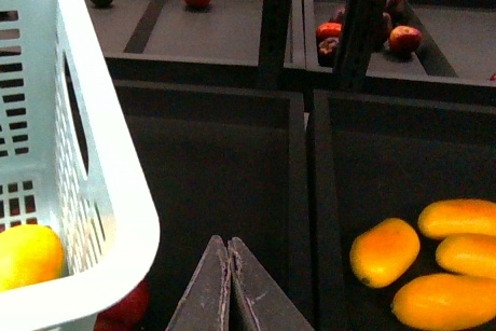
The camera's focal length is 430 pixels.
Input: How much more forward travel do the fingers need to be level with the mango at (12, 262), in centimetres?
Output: 14.1cm.
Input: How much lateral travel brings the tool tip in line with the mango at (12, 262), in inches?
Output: 5.1in to the left.
